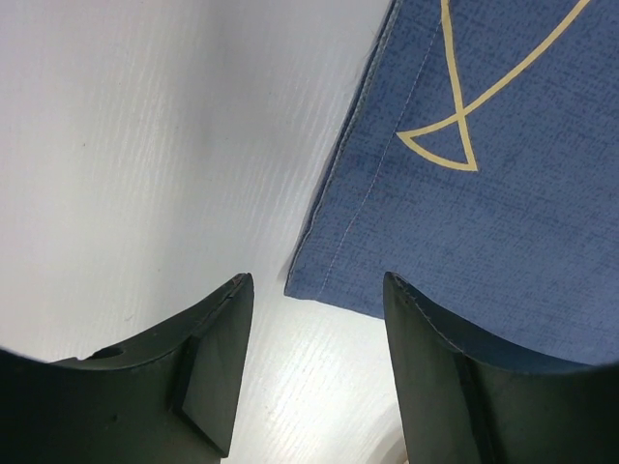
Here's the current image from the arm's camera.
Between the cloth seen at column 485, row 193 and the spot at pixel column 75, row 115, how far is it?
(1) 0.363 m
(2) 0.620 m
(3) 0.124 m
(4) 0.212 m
4

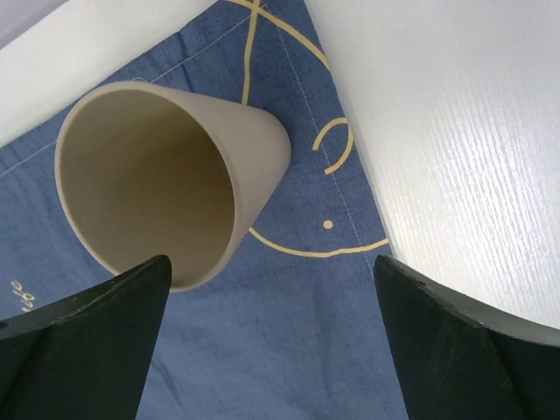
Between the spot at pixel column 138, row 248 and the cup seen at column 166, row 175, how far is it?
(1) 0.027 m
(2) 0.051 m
2

